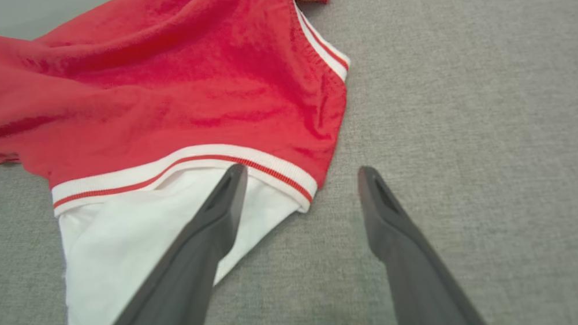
For this image, determine the depth of the surface at x=537, y=134. No need to be exact. Use a full sentence. Answer: Seen from the camera, the surface at x=537, y=134 lies at a depth of 14cm.
Which is farther away in this picture, the surface at x=358, y=314 or the surface at x=372, y=79? Use a full sentence. Answer: For the surface at x=358, y=314 versus the surface at x=372, y=79, the deeper object is the surface at x=372, y=79.
How far away does the surface at x=129, y=226 sit from the point where this was shot? No need to be exact. Use a full sentence. Answer: The z-distance from the camera to the surface at x=129, y=226 is 14cm.
Compared with the surface at x=83, y=210, is the surface at x=156, y=43 farther from the camera? (Y/N) Answer: Y
Tell me the distance from the viewpoint to the surface at x=504, y=133. No need to be exact. Use a full sentence. Answer: The depth of the surface at x=504, y=133 is 14cm.
If you measured straight from the surface at x=129, y=226 to the surface at x=358, y=314 with a ruler, what would you get? No need to be exact. Use a full sentence. Answer: The distance of the surface at x=129, y=226 from the surface at x=358, y=314 is about 11cm.
